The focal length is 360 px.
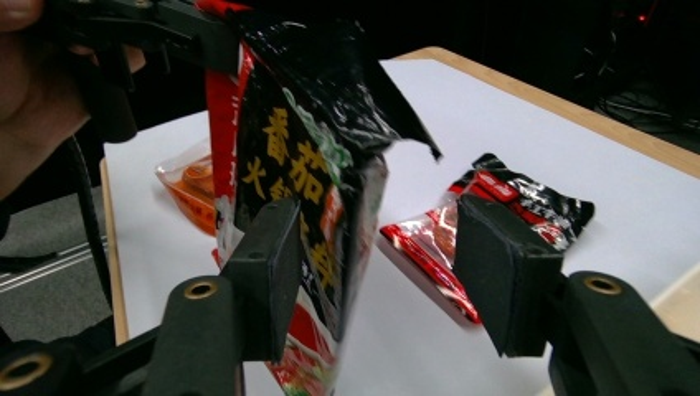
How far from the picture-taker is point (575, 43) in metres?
1.39

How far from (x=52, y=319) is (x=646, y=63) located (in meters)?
2.55

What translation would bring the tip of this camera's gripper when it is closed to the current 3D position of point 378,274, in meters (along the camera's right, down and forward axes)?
(0.015, 0.056, 0.180)

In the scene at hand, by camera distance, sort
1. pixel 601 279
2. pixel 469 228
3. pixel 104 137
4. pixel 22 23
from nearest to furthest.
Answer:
pixel 601 279, pixel 469 228, pixel 22 23, pixel 104 137

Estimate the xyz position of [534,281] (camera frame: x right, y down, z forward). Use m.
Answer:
(0.037, 0.017, 0.071)

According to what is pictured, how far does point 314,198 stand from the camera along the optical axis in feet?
0.42

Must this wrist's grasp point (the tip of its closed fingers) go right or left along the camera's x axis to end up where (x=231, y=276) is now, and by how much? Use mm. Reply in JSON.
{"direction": "left", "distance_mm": 32}

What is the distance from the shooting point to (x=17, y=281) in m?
1.16

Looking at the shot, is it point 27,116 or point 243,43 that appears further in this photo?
point 27,116

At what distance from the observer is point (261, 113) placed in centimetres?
14.5

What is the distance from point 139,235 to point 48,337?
1000mm

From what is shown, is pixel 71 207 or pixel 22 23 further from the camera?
pixel 71 207

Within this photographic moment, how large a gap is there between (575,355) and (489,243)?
1.06 inches

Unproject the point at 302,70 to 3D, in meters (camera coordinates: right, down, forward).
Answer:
(-0.016, -0.043, 0.120)

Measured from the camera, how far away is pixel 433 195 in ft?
1.17

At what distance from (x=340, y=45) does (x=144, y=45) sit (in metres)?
0.10

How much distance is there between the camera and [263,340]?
0.07m

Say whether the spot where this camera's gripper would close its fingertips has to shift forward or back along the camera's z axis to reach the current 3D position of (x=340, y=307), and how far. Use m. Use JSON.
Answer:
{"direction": "forward", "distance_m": 0.024}

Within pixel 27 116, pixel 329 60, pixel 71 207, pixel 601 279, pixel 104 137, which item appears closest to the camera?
pixel 601 279

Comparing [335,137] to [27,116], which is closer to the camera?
[335,137]

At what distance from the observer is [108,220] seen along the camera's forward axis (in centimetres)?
36.7

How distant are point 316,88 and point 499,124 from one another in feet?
1.24

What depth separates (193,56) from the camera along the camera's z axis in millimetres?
162

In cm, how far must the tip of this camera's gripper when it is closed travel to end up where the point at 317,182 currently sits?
2.7

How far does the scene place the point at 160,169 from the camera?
37.8 cm

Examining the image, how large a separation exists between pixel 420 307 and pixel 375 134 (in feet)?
0.63

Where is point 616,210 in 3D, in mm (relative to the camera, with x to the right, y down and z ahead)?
(242, 11, 322)
